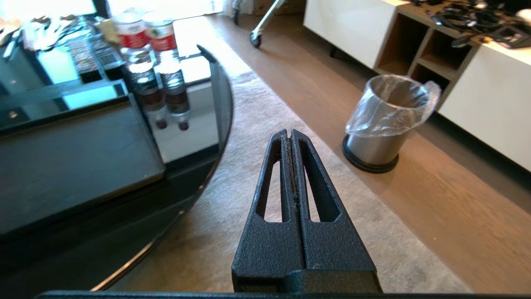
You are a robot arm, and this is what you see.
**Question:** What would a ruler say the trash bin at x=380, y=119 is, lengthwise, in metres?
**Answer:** It comes to about 0.366 metres.

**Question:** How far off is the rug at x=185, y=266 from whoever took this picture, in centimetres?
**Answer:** Roughly 77.6 centimetres.

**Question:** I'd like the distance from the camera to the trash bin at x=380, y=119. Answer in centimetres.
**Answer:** Roughly 86.3 centimetres from the viewpoint.

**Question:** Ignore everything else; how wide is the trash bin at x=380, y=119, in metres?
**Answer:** Somewhere near 0.183 metres.

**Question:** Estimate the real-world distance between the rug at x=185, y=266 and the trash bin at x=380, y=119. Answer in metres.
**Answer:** ~0.744 metres

